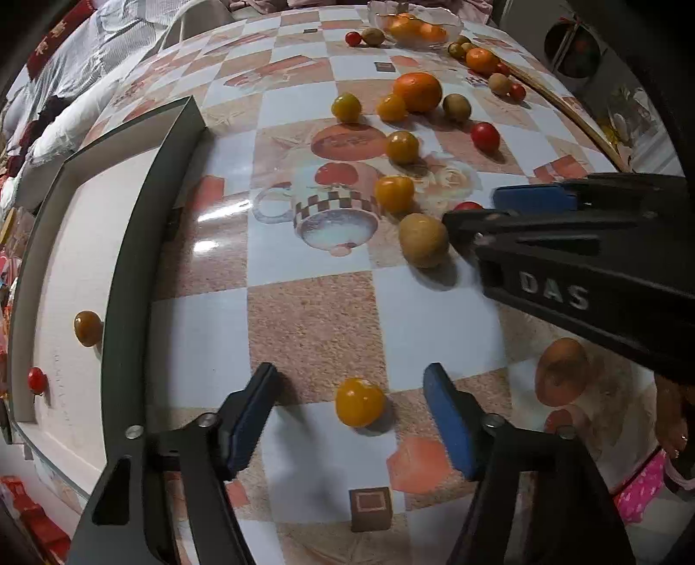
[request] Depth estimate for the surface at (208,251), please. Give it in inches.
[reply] About 5.5in.
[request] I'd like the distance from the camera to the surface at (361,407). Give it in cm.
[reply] About 10.3cm.
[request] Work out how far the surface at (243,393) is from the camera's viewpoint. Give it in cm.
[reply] About 8.8cm.
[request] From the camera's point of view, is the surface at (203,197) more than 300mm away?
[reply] No.
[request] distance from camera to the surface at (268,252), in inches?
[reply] About 5.5in.
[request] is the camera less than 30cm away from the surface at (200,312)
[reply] Yes.
